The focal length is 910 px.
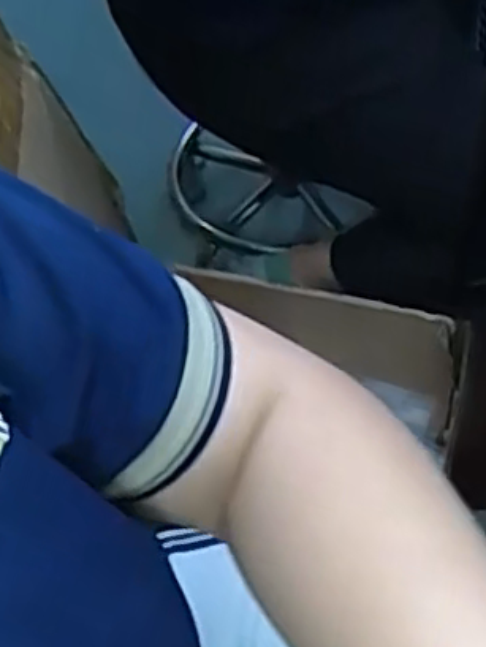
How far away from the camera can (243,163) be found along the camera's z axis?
126.3cm

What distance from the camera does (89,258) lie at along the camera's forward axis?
0.288 m

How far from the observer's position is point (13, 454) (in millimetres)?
245

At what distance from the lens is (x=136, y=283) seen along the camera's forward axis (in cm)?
29.0

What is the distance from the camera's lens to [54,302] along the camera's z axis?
0.886 feet

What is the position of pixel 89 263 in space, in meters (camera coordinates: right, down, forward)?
(-0.045, -0.017, 0.286)

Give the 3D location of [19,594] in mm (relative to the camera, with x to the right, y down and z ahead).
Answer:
(-56, 70, 238)

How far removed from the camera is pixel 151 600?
28.1cm

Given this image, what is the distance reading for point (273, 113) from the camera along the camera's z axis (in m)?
0.976

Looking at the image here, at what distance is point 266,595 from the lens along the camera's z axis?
299 mm

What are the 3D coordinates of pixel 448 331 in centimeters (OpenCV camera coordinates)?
(18.4, 0.7, 80.4)

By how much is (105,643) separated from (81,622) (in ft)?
0.036

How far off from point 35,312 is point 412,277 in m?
0.900

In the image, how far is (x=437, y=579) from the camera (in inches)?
10.14
